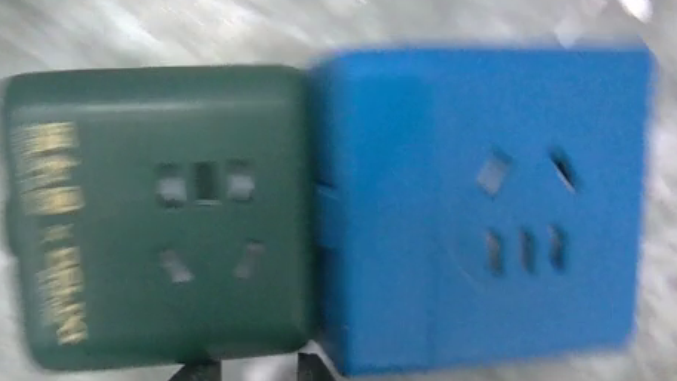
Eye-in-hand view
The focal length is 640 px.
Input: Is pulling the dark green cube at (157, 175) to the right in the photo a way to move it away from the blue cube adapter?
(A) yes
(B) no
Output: B
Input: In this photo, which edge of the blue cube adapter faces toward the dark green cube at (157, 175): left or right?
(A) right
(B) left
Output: B
